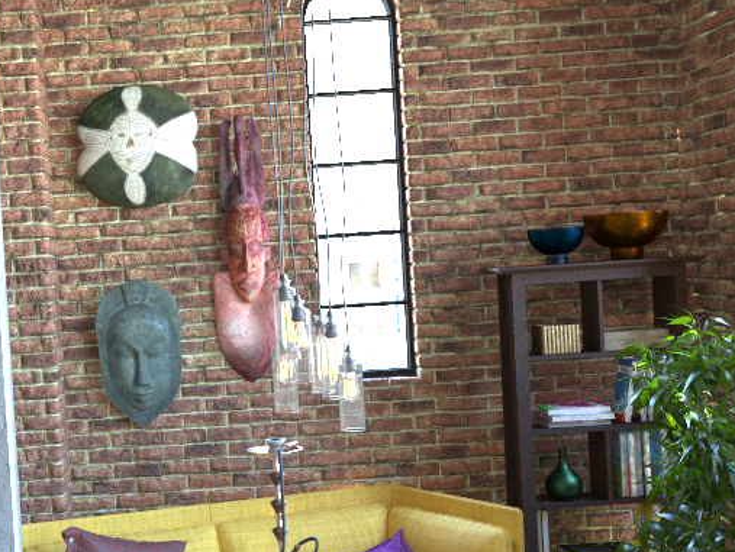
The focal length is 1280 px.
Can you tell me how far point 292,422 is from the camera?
18.3 feet

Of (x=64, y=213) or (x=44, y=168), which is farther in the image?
(x=64, y=213)

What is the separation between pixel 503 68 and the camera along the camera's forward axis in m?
5.69

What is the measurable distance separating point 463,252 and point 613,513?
130 centimetres

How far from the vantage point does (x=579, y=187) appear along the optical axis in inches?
226

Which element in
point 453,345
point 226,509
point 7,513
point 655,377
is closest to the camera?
point 7,513

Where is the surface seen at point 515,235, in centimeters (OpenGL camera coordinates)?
(61, 17, -570)

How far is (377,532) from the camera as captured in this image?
5388 millimetres

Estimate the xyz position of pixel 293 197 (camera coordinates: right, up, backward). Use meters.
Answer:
(-0.32, 0.34, -5.55)

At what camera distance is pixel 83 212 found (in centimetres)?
541

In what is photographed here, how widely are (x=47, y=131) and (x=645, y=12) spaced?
2.59 meters

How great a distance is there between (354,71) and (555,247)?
1175 millimetres

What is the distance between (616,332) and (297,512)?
149cm

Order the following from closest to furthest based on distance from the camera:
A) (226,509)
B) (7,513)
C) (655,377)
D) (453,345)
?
(7,513) → (655,377) → (226,509) → (453,345)

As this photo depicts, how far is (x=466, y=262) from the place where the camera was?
5673 millimetres

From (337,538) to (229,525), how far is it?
0.44m

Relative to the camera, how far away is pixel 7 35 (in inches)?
197

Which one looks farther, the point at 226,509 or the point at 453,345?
the point at 453,345

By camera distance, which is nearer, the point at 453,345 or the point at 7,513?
the point at 7,513

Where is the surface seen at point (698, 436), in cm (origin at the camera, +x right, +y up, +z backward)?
(106, -53, -447)

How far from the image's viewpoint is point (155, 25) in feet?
17.9

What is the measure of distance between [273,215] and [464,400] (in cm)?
115

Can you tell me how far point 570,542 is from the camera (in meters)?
5.75
